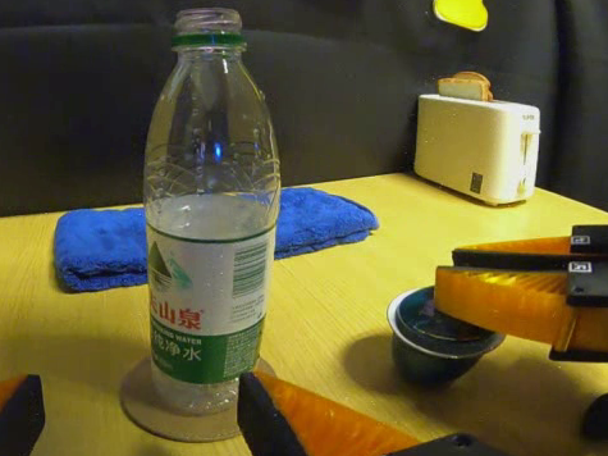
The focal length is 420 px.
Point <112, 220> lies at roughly 40.0 cm from the camera.
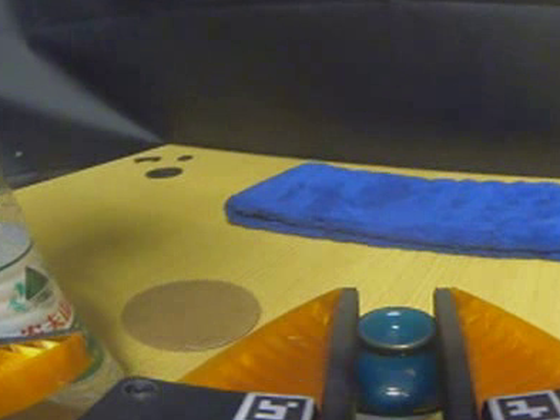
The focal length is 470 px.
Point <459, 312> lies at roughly 12.6 cm from the camera.
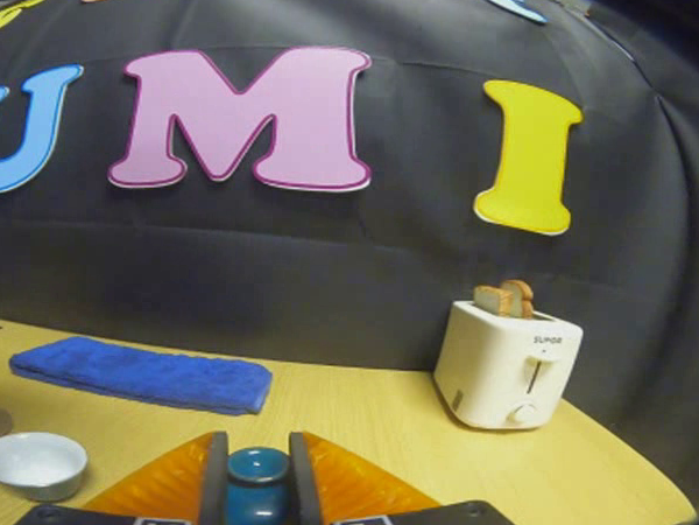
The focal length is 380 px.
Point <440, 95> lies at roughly 53.9 cm from the camera.
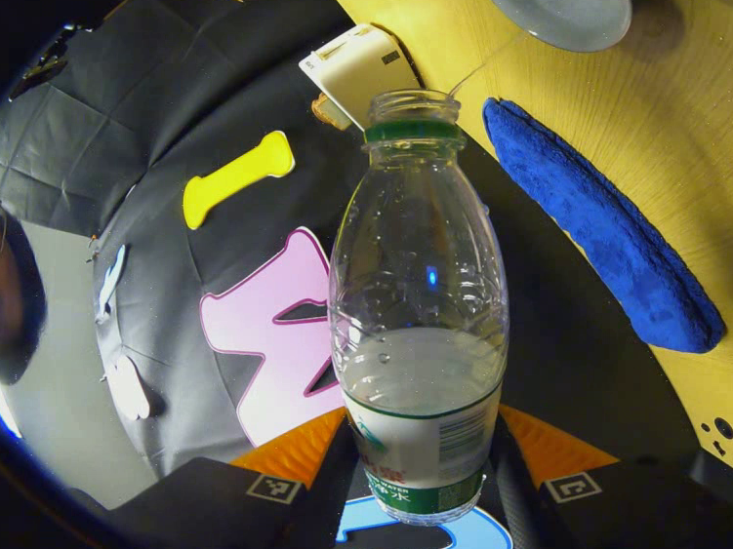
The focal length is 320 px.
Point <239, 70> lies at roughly 41.9 cm from the camera.
